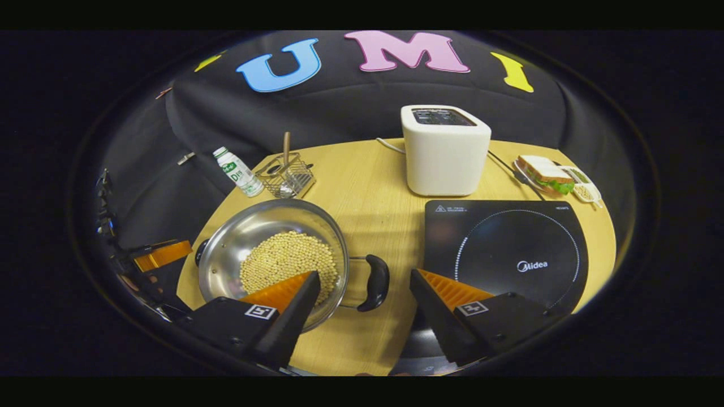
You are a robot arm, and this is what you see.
[INFO] the spot at column 351, row 321 camera depth (centimetres): 18
[INFO] d(the spot at column 455, row 213, the spot at column 234, row 135) (centimetres): 95
[INFO] the spot at column 379, row 320 camera distance (centimetres): 17
[INFO] the spot at column 455, row 213 distance to camera (centimetres): 20
[INFO] farther from lens, the spot at column 234, row 135 or the spot at column 448, row 111: spot at column 234, row 135
[INFO] farther from lens, the spot at column 275, row 135 or the spot at column 323, row 174: spot at column 275, row 135
[INFO] real distance the spot at column 448, row 111 to the spot at column 323, row 174 (centimetres): 35
